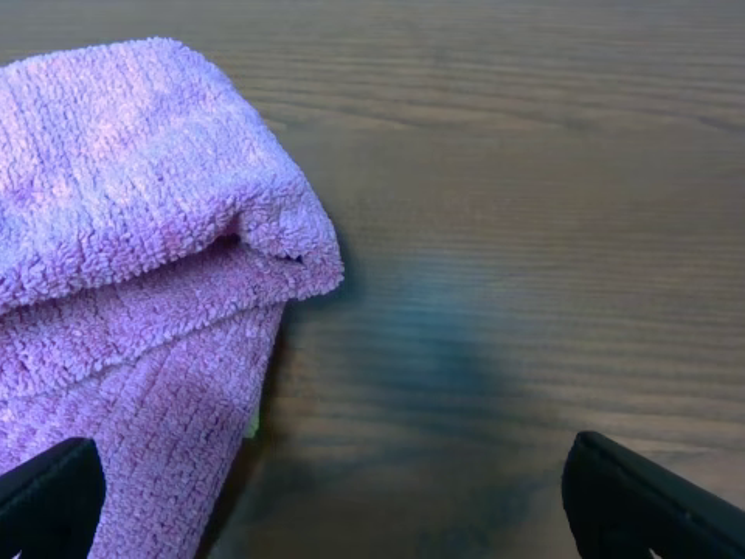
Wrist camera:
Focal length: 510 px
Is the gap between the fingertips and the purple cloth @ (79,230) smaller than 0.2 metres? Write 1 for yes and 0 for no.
1
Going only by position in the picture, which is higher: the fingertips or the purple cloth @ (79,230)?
the purple cloth @ (79,230)
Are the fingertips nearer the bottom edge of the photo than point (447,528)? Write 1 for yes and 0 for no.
0
